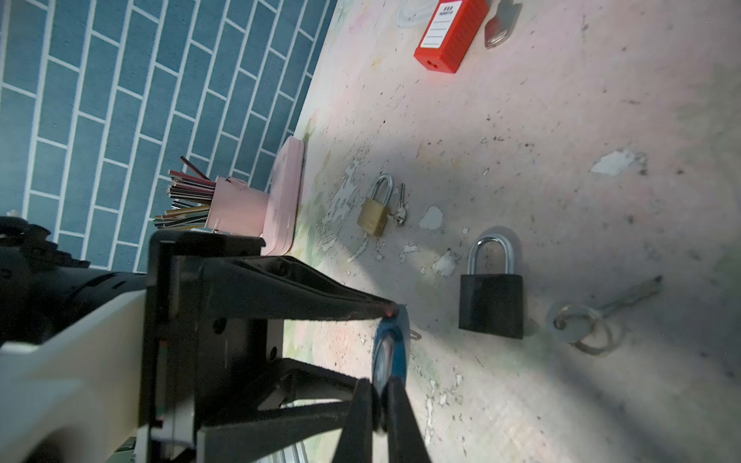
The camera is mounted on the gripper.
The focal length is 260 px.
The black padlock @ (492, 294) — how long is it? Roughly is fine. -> I make the black padlock @ (492, 294) about 2 inches.
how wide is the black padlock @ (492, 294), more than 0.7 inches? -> yes
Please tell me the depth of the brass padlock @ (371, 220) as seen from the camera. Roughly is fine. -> The brass padlock @ (371, 220) sits about 9 inches away.
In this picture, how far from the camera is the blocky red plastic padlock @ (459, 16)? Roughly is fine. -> 7 inches, roughly.
